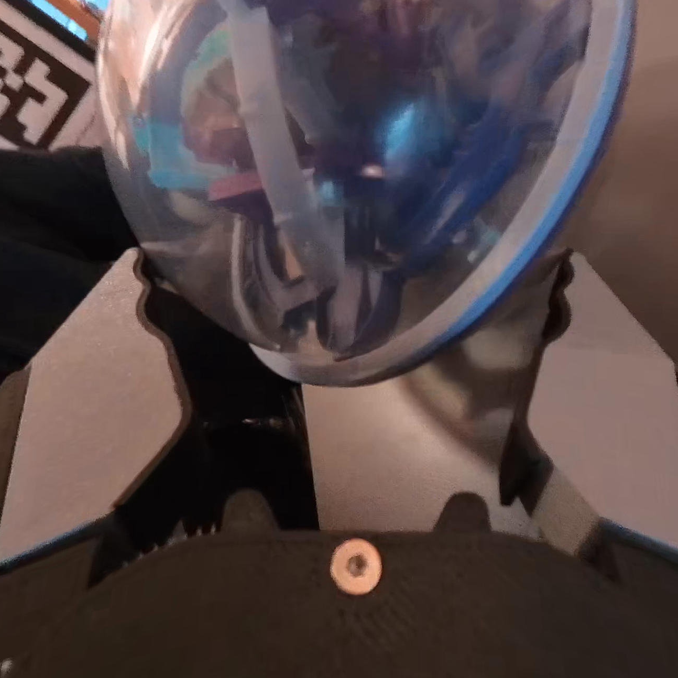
1. So which is further, pixel (73, 257) or pixel (91, 435)?
Pixel (73, 257).
2. How far back from the lens is pixel (259, 170)? A rough figure will do.
8 centimeters.
3. How far is pixel (118, 129) from me, looking through this camera? A rough figure will do.
10 centimeters.
4. Depth of pixel (2, 473) from the viewer? A rough figure will do.
7 centimeters.
5. How far is it from pixel (137, 21) over to pixel (2, 473)? A rough figure will do.
10 centimeters.
